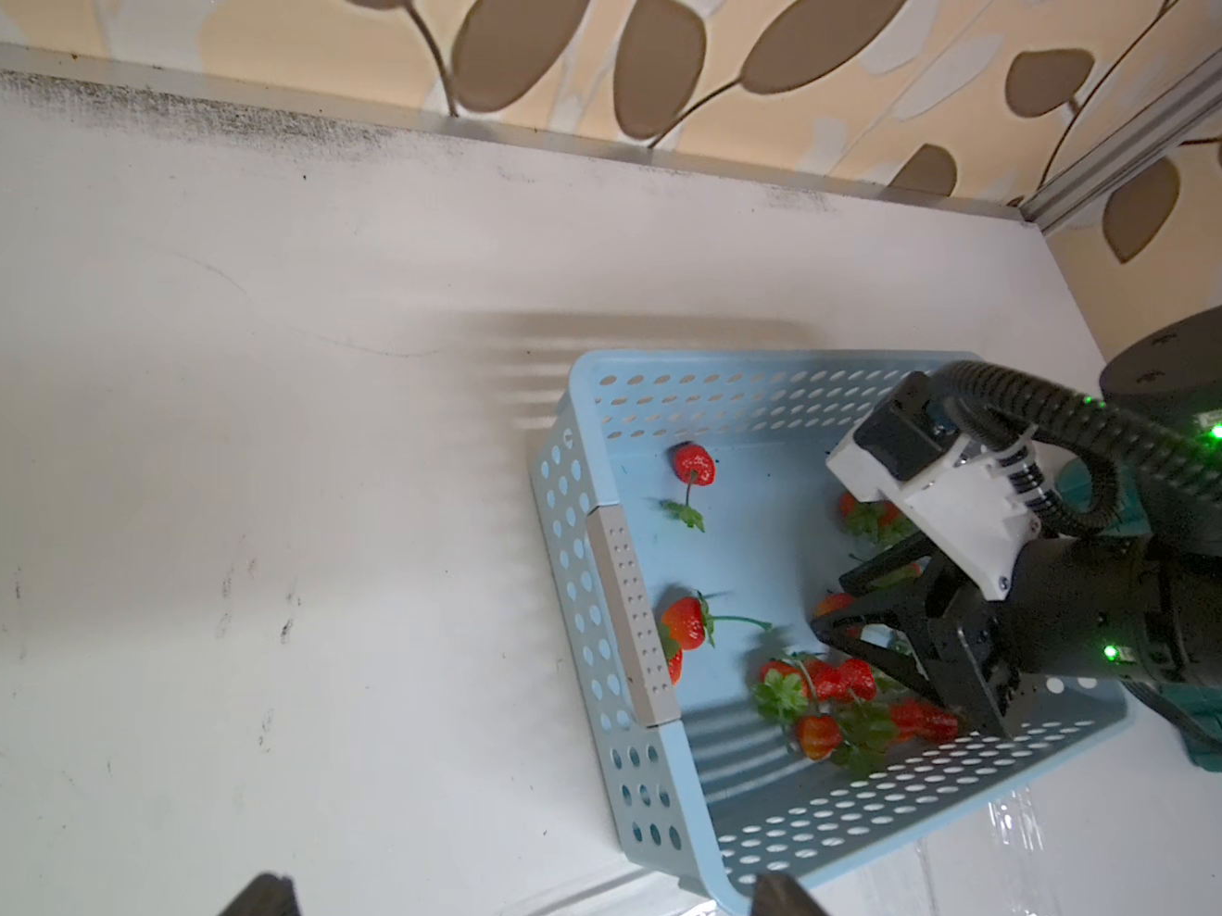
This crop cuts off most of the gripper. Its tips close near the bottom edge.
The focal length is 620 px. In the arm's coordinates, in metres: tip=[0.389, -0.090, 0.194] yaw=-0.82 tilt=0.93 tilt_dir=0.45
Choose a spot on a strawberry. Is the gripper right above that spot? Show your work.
Strawberry: at (815, 731)
Spot straight below the gripper: (358, 858)
Offset right in the picture ≈ 0.229 m
Offset up in the picture ≈ 0.055 m
Picture right, in the arm's axes = (cos(yaw), sin(yaw)) = (cos(-0.82), sin(-0.82)) = (0.682, -0.731)
Picture up, in the arm's axes = (-sin(yaw), cos(yaw)) = (0.731, 0.682)
Move = offset right · picture right + offset up · picture up = 0.229 · (0.682, -0.731) + 0.055 · (0.731, 0.682) = (0.196, -0.130) m
New position = tip + move = (0.389, -0.090) + (0.196, -0.130) = (0.585, -0.220) m
Distance to move = √(0.196² + (-0.130)²) = 0.235 m
Lined up (within 0.02 m)? 0.235 ≥ 0.02, so no
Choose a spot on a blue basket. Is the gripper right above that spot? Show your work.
Blue basket: at (728, 808)
Spot straight below the gripper: (358, 858)
Offset right in the picture ≈ 0.177 m
Offset up in the picture ≈ 0.020 m
Picture right, in the arm's axes = (cos(yaw), sin(yaw)) = (cos(-0.82), sin(-0.82)) = (0.682, -0.731)
Picture up, in the arm's axes = (-sin(yaw), cos(yaw)) = (0.731, 0.682)
Move = offset right · picture right + offset up · picture up = 0.177 · (0.682, -0.731) + 0.020 · (0.731, 0.682) = (0.135, -0.116) m
New position = tip + move = (0.389, -0.090) + (0.135, -0.116) = (0.524, -0.206) m
Distance to move = √(0.135² + (-0.116)²) = 0.178 m
Lined up (within 0.02 m)? 0.178 ≥ 0.02, so no
